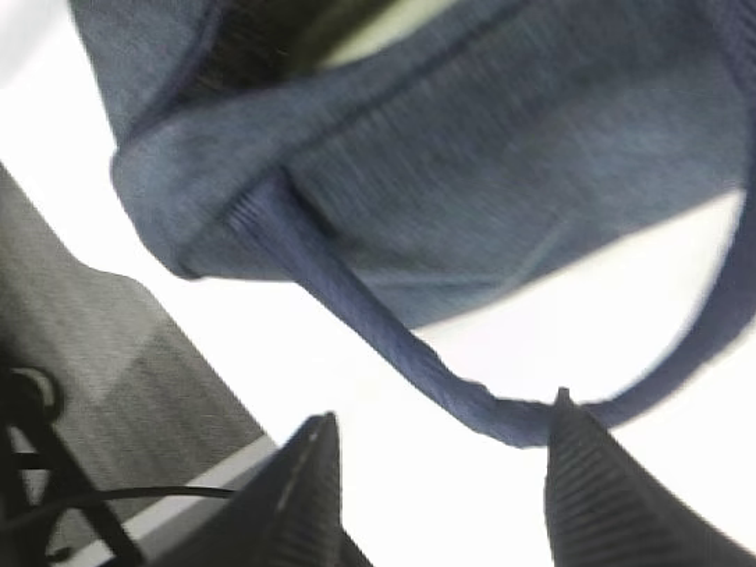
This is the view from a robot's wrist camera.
Is the handle at x=458, y=396 still farther away than 2 centimetres along the line the tool tip is pointing?
Options: No | Yes
=> Yes
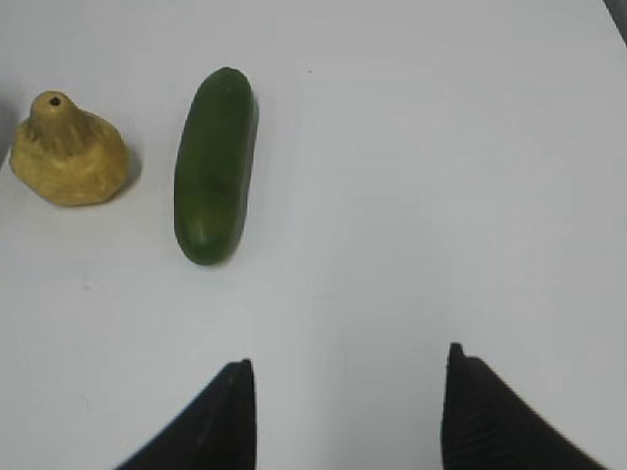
Is the cucumber still farther away than 20 centimetres along the line the tool tip is pointing?
Options: No | Yes
=> Yes
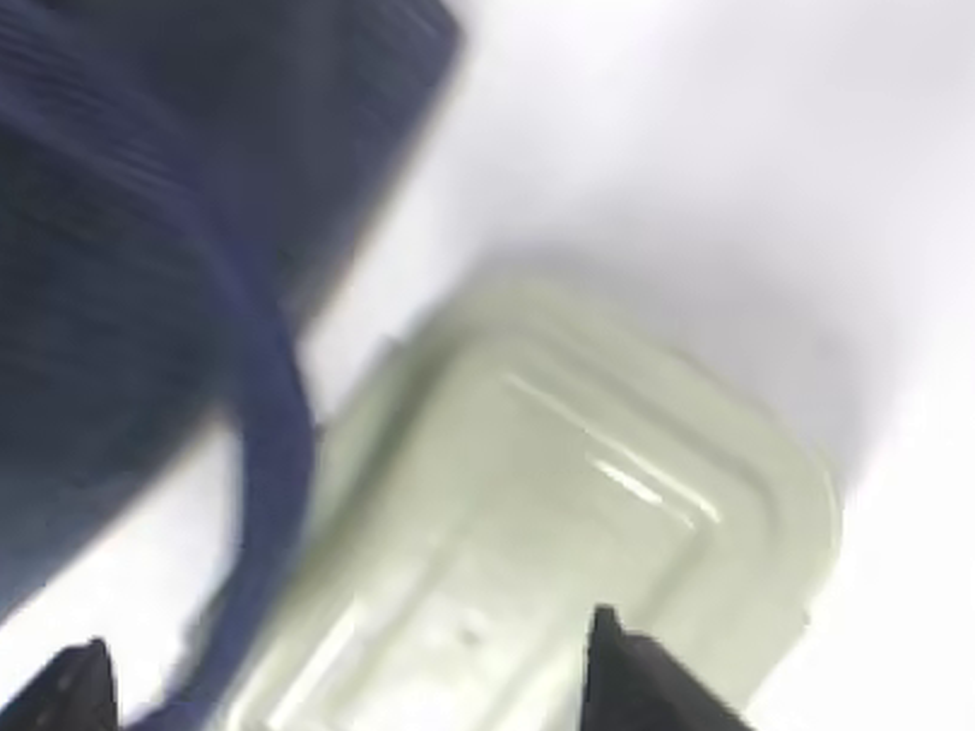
Is the lid still farther away than 20 centimetres along the line the tool tip is pointing?
Options: No | Yes
=> No
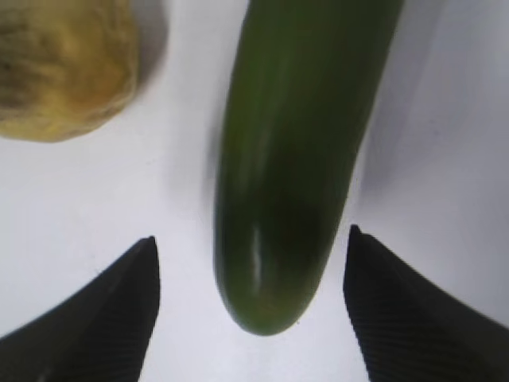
Is the pear at x=60, y=67 still farther away than 3 centimetres along the line the tool tip is pointing?
Options: No | Yes
=> No
